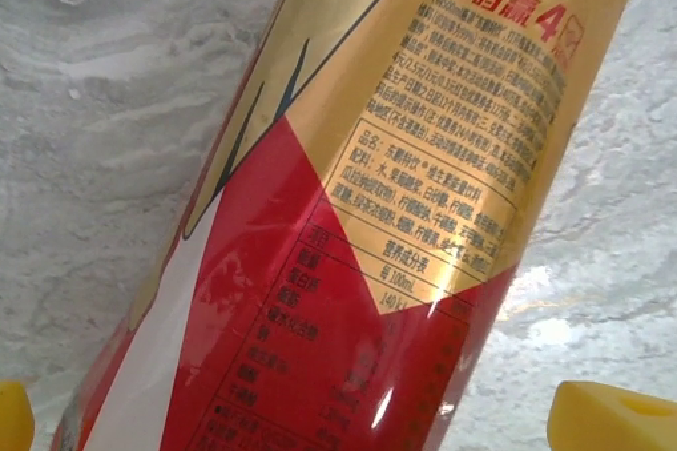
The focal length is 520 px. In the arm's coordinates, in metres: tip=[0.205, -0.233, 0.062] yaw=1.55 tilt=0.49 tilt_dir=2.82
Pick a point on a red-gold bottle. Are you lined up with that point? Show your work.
Red-gold bottle: pixel (382, 228)
Spot straight below the gripper: (289, 411)
Offset right in the picture ≈ 0.011 m
Offset up in the picture ≈ 0.032 m
Picture right, in the arm's axes = (cos(yaw), sin(yaw)) = (cos(1.55), sin(1.55)) = (0.021, 1.000)
Picture up, in the arm's axes = (-sin(yaw), cos(yaw)) = (-1.000, 0.021)
Move = offset right × picture right + offset up × picture up = 0.011 × (0.021, 1.000) + 0.032 × (-1.000, 0.021) = (-0.032, 0.012) m
Target = tip + move = (0.205, -0.233) + (-0.032, 0.012) = (0.173, -0.221) m
Distance to move = √((-0.032)² + 0.012²) = 0.034 m
Lined up (within 0.02 m)? 0.034 ≥ 0.02, so no
